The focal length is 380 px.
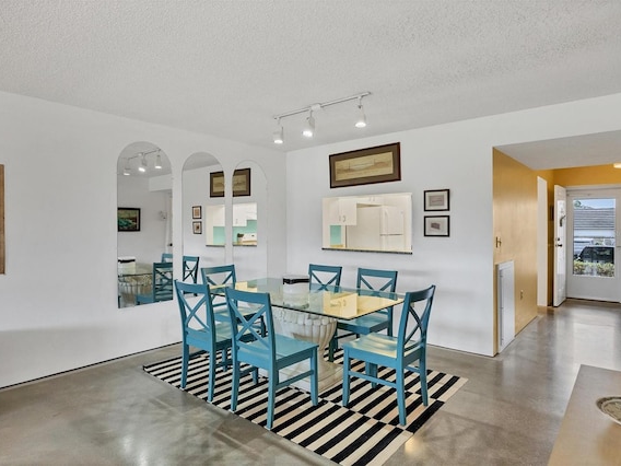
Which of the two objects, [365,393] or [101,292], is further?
[101,292]

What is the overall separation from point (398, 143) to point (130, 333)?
3678mm

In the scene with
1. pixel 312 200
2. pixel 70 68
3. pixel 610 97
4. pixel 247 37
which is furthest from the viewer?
pixel 312 200

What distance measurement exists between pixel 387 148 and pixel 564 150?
1.86 meters

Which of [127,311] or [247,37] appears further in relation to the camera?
[127,311]

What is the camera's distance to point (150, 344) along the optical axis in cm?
406

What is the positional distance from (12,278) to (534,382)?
4535mm

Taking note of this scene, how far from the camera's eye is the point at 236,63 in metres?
2.57

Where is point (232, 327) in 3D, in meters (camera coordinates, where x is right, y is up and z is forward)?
(-0.57, -0.69, 2.74)

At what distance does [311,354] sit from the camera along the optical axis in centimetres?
278

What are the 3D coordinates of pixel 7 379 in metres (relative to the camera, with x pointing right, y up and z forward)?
(-2.54, -1.22, 3.08)

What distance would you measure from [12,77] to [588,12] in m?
3.79

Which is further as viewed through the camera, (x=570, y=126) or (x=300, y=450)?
(x=570, y=126)

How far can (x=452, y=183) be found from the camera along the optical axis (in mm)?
4176

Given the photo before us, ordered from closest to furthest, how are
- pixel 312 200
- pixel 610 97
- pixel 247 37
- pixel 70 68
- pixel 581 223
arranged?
pixel 247 37, pixel 70 68, pixel 610 97, pixel 312 200, pixel 581 223

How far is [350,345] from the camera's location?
282 cm

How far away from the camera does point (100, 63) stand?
256 centimetres

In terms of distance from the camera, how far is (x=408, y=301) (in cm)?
253

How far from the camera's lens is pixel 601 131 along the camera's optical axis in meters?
3.34

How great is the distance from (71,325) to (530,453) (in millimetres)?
3751

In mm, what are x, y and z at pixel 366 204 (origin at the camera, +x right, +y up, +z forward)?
(737, 381, 4959)

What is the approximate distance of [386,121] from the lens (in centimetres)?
407

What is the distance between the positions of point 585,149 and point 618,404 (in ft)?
11.4
